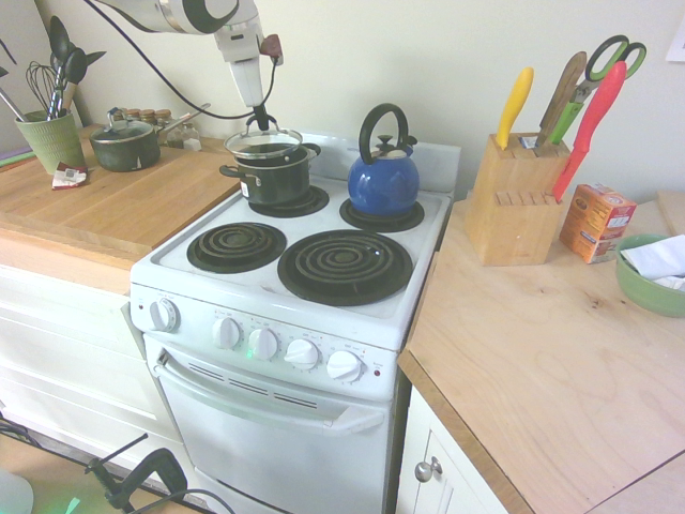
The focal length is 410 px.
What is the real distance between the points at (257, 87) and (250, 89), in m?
0.01
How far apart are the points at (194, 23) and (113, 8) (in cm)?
13.3
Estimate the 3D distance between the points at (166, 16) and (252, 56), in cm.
13.6
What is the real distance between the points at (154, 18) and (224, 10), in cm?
10.8
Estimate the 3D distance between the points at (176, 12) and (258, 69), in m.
0.15
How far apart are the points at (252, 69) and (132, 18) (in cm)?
19.2
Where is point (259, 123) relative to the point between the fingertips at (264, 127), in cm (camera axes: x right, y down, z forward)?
-0.7, -0.3, -2.0
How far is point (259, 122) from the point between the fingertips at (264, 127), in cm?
2.3
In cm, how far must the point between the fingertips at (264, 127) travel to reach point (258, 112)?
4.5
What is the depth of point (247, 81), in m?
0.71
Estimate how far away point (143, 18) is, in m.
0.64
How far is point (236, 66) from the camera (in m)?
0.70
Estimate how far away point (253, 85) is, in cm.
71.2
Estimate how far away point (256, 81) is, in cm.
71.0
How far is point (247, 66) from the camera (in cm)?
69.8
